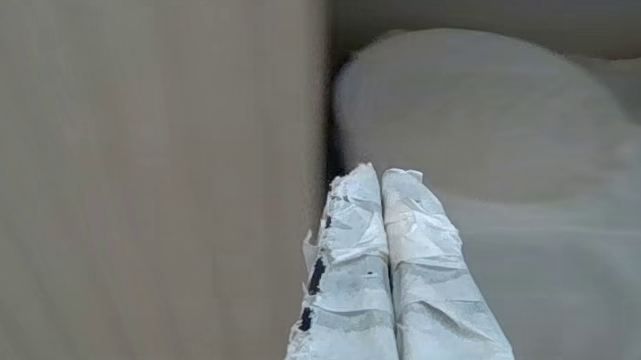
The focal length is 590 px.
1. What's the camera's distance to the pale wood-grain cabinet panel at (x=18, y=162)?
14.0 inches
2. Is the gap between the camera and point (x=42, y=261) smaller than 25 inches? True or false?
true
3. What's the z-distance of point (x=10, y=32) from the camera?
11.9 inches
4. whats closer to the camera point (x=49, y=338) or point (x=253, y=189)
point (x=253, y=189)
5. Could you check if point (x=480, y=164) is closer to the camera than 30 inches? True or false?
true
